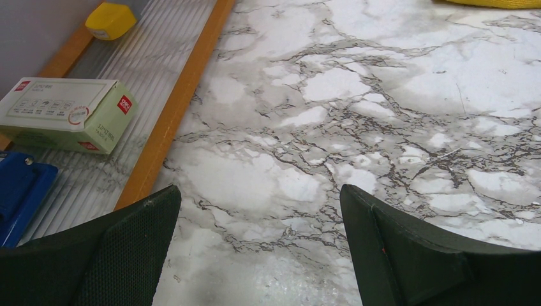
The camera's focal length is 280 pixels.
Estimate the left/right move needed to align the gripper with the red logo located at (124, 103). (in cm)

12.0 cm left.

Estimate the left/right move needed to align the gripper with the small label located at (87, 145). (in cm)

14.5 cm left.

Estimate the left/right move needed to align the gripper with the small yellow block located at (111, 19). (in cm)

17.7 cm left.

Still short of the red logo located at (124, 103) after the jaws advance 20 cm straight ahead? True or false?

False.

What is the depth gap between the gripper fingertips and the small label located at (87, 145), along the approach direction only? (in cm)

Around 7.2 cm.

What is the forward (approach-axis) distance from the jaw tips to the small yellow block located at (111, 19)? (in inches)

Around 9.6 in.

